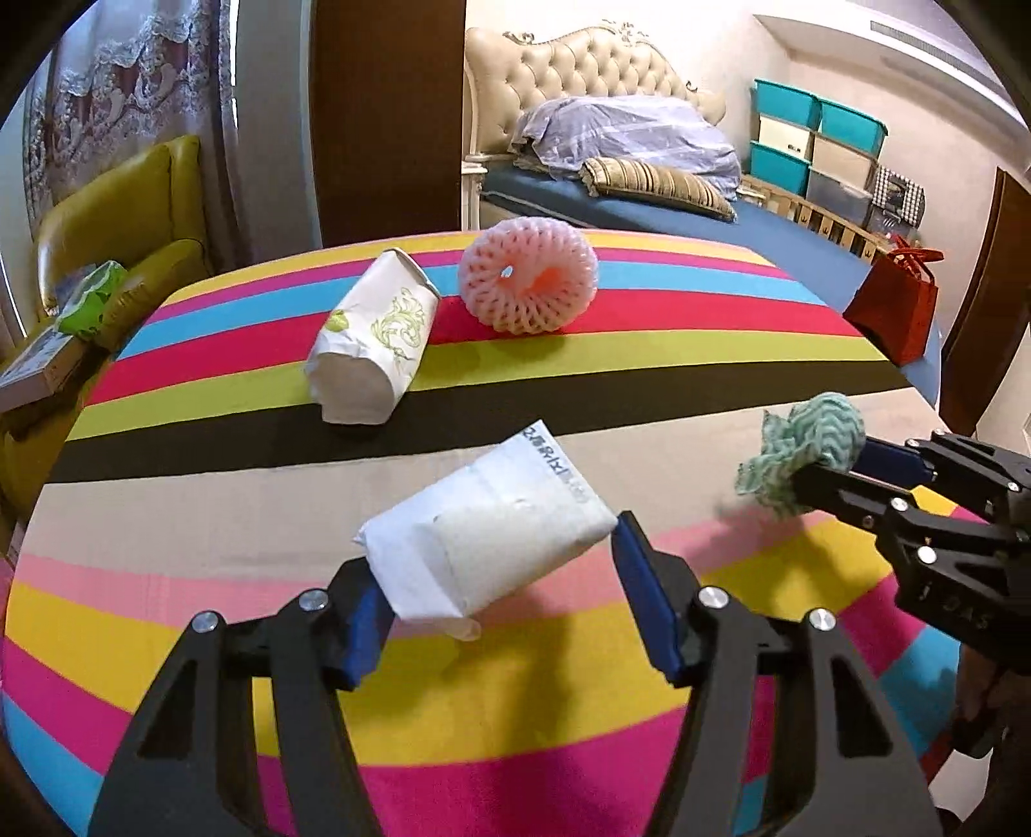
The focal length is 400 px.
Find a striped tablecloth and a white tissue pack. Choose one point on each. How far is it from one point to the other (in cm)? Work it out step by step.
Striped tablecloth: at (516, 722), depth ≈ 9.7 cm
White tissue pack: at (497, 522), depth ≈ 9.7 cm
Difference across the image ≈ 6.8 cm
Depth difference = 9.7 - 9.7 = 0.0 cm
Straight-line distance = √(difference across the image² + depth difference²) = √(6.8² + 0.0²) = 6.8 cm
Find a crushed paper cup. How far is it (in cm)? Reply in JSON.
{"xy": [374, 342], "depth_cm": 17.0}
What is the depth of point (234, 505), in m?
0.145
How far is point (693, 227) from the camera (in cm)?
99.8
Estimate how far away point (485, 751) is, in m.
0.090
